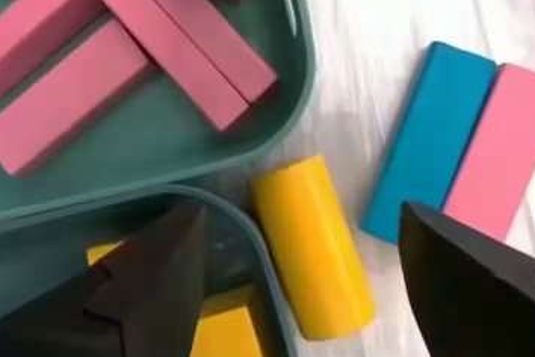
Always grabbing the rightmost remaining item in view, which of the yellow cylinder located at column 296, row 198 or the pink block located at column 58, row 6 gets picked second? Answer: the pink block
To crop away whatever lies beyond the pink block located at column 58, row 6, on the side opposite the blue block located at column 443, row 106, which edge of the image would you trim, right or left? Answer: left
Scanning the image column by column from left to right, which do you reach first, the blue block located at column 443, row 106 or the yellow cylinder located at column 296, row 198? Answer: the yellow cylinder
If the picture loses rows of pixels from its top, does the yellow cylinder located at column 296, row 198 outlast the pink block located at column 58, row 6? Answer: yes
